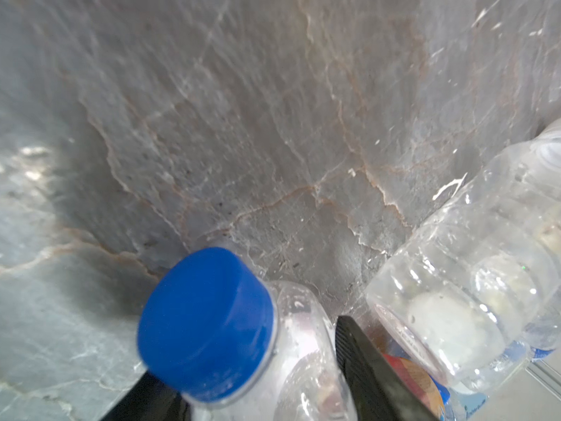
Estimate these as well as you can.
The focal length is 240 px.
(1) Find the distance between the point at (370, 379) and the point at (104, 102). In millimeters, please. Just the number.
Solution: 96
(2) What depth would a depth sensor at the camera report for the point at (104, 102), in millimeters? Just the number.
Solution: 50
(3) What's the distance from my viewpoint to the point at (311, 174), in millimeters? Just the number.
Solution: 86
(4) Please tell me the depth of the point at (113, 214) as seen from the camera. In millimeters, please. Just the number.
Solution: 62
(5) Camera distance of the point at (115, 195), in millimeters? Just the number.
Solution: 60
